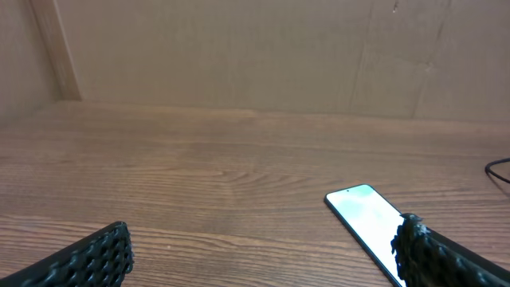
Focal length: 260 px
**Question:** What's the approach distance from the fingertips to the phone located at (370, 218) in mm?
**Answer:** 174 mm.

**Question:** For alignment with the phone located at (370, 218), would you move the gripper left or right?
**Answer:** Right.

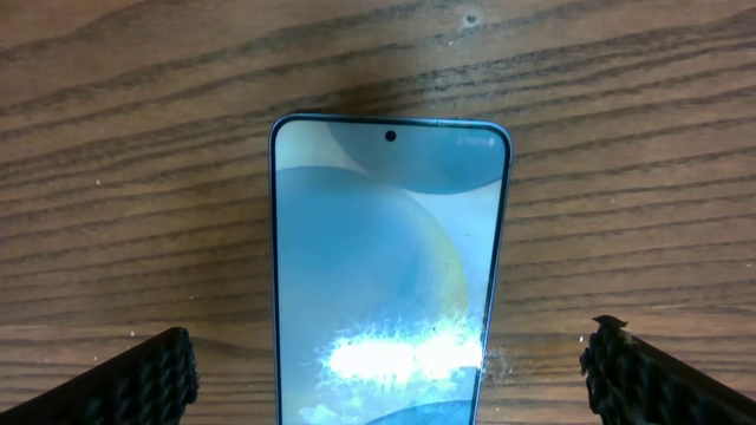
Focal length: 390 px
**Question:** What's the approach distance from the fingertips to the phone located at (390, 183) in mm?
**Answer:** 43 mm.

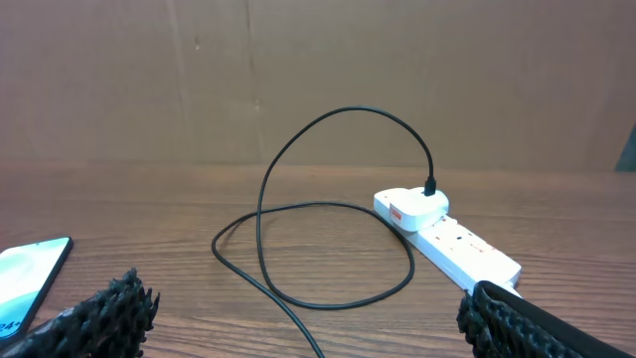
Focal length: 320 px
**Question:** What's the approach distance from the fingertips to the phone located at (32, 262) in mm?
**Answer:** 229 mm.

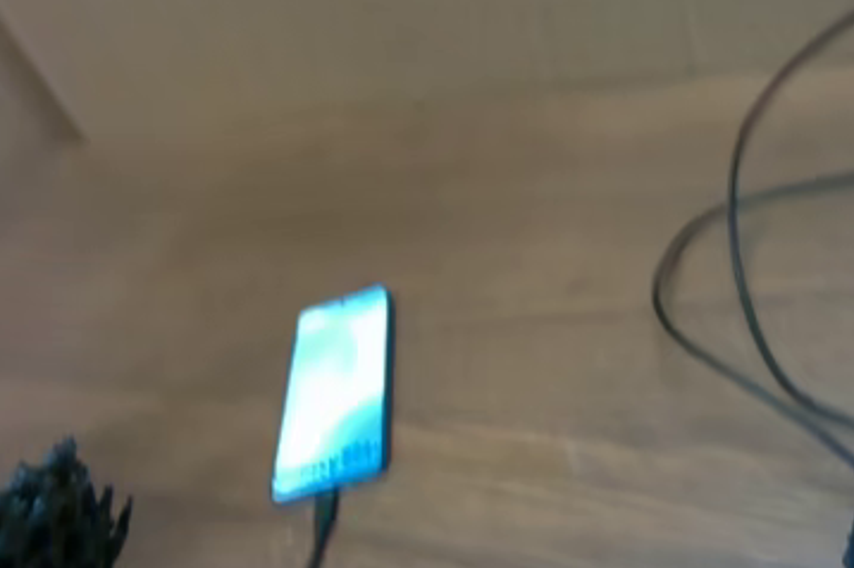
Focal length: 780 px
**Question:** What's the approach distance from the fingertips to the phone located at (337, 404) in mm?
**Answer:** 334 mm.

